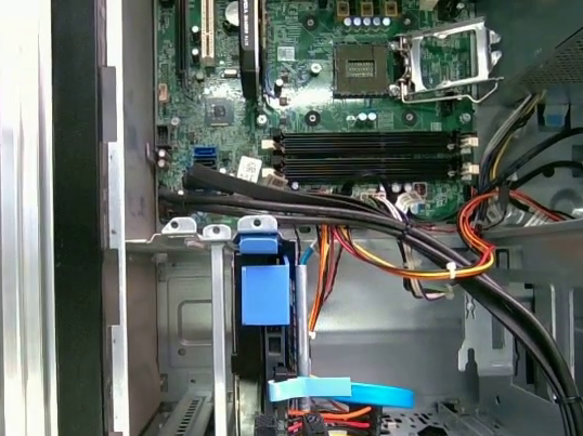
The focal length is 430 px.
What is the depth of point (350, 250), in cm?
26.2
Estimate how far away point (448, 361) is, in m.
0.345
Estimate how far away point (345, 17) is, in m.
0.329
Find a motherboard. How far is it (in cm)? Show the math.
Pixel: (276, 90)
Opposite edges: (156, 109), (471, 109)
Span in the image = 471 - 156 = 315 px
Physical span: about 24.3 cm
Distance = focal length * physical span / span in the image = 430 * 24.3 / 315 = 33.2 cm
